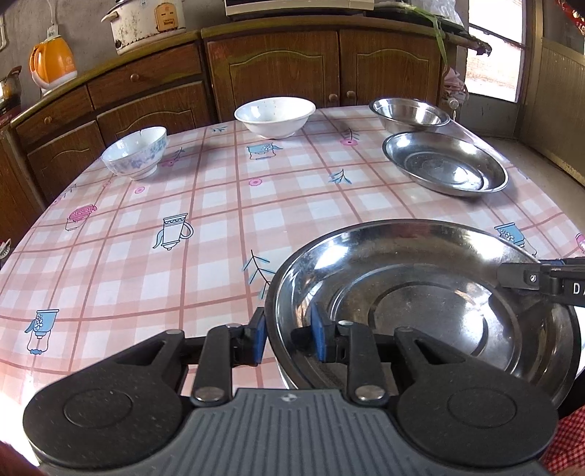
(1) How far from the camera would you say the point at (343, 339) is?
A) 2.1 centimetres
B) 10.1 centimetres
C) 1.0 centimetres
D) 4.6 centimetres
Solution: B)
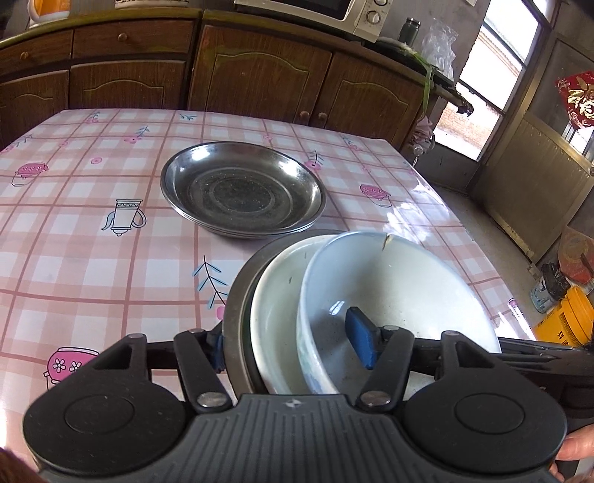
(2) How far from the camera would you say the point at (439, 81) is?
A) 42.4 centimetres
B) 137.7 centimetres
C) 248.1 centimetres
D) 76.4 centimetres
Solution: D)
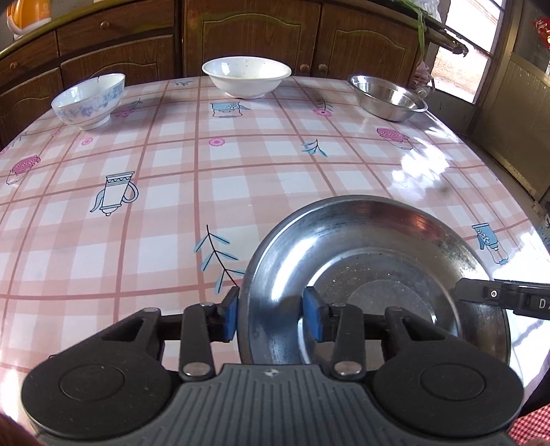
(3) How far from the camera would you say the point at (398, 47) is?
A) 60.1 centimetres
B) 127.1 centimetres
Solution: A)
